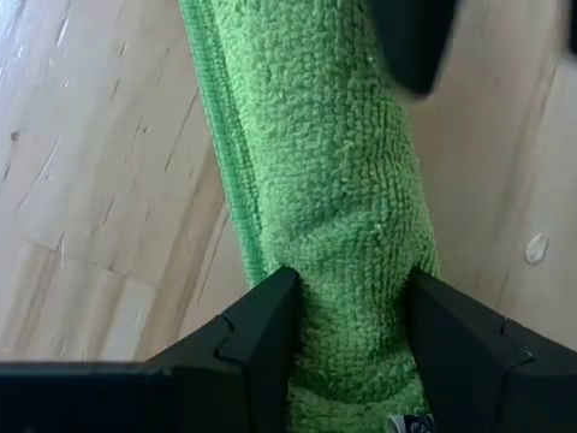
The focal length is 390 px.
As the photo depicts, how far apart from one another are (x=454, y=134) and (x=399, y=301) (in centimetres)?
5.2

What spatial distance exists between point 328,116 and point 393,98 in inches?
0.66

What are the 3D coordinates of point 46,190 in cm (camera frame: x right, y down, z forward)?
(-7.1, -0.8, 12.0)

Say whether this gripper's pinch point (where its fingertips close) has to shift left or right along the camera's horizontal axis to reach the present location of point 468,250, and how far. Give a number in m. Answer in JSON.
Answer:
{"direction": "right", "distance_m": 0.033}

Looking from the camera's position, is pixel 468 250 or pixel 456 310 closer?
pixel 456 310

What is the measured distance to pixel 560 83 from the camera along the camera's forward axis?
0.10 m

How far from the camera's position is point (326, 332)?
3.69 inches

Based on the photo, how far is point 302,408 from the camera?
0.316ft

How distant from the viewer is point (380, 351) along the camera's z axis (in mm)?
92

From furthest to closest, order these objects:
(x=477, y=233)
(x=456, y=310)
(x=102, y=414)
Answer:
(x=477, y=233) > (x=456, y=310) > (x=102, y=414)

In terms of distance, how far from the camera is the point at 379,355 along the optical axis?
0.09 meters

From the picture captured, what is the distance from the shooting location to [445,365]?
0.08m

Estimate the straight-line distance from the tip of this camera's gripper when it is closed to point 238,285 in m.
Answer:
0.04

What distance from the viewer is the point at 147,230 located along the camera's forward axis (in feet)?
0.39

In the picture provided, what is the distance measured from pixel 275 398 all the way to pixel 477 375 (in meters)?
0.04

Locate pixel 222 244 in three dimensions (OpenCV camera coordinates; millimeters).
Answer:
(-19, 8, 115)

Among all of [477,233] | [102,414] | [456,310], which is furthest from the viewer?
[477,233]

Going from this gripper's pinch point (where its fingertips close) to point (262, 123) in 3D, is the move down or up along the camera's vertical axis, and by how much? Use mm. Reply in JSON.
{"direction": "up", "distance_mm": 43}

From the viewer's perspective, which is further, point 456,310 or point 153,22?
point 153,22

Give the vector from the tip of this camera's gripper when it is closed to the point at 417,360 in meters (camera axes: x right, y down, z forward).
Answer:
(0.012, 0.015, -0.016)

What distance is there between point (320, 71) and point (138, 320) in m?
0.09

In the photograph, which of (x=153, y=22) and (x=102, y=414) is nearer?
(x=102, y=414)

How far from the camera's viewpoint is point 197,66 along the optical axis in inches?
4.28

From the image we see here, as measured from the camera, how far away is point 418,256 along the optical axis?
0.311 feet

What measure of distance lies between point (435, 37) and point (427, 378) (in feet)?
0.24

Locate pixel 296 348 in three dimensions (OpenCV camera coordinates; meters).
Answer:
(0.002, 0.033, 0.096)

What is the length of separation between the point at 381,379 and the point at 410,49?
0.242ft
